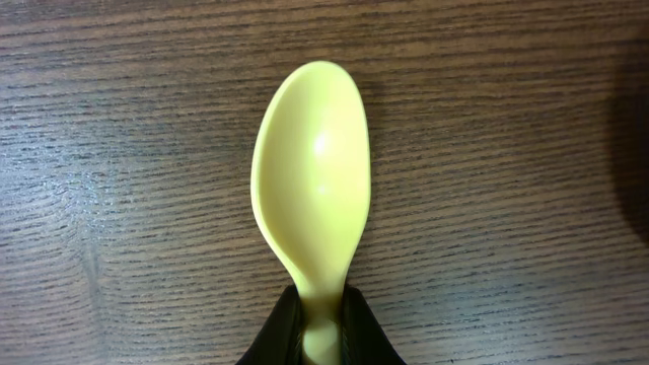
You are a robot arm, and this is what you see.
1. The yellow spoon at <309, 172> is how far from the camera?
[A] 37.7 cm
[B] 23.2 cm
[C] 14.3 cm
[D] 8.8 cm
[D]
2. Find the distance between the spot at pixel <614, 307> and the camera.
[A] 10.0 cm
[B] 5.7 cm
[A]
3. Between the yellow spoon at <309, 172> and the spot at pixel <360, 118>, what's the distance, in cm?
2.0 cm
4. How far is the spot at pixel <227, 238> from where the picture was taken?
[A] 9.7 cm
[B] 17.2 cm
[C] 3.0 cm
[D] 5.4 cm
[A]
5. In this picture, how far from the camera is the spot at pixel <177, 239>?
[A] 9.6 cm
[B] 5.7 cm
[A]
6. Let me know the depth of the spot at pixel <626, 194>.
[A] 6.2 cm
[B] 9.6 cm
[B]
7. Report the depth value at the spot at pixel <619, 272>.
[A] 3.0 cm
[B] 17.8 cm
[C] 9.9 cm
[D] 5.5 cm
[C]
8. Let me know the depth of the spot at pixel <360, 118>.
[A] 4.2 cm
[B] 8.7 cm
[B]
